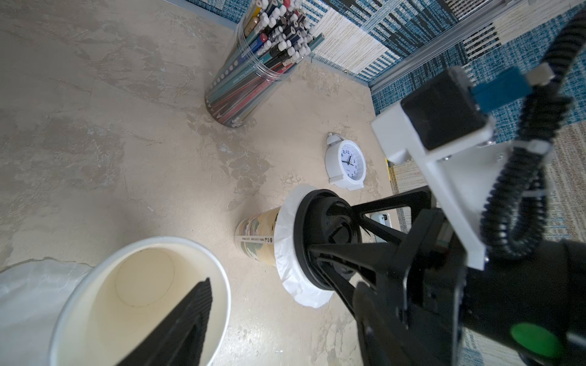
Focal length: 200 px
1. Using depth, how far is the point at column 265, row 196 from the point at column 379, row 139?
roughly 0.269 m
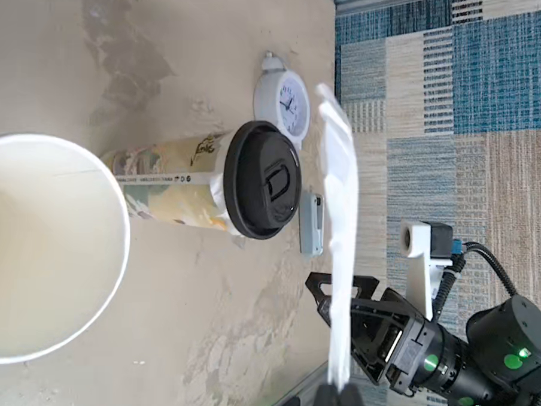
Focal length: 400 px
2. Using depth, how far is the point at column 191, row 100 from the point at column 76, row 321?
roughly 0.338 m
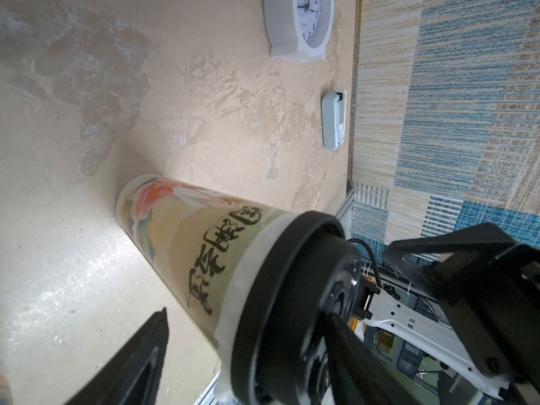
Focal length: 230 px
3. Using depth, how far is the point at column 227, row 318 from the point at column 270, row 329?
roughly 0.017 m
